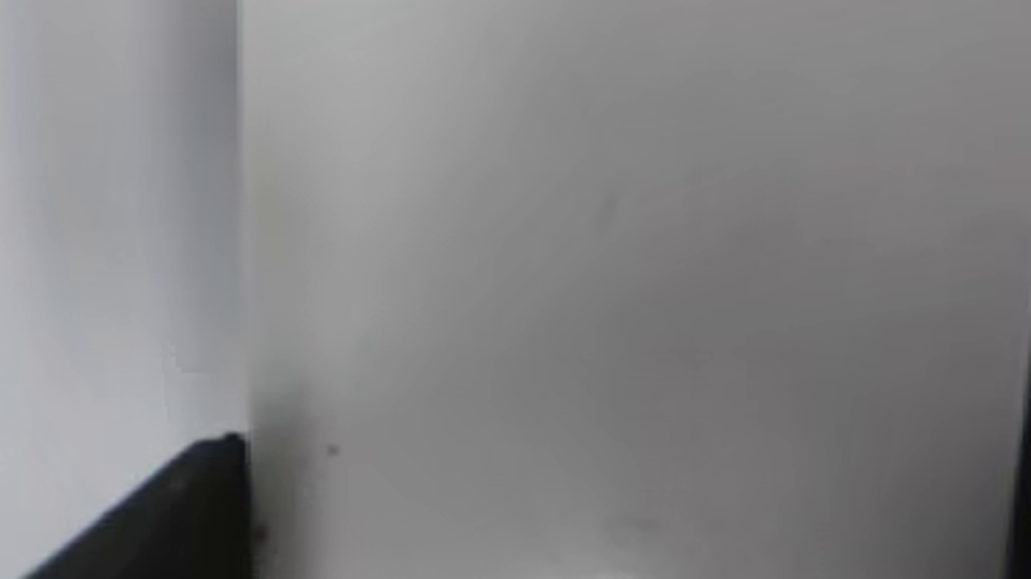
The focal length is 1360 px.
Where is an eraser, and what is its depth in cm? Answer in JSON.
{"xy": [642, 173], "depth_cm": 10.4}
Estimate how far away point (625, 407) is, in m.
0.108
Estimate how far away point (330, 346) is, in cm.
10.8
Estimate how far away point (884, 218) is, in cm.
10.6
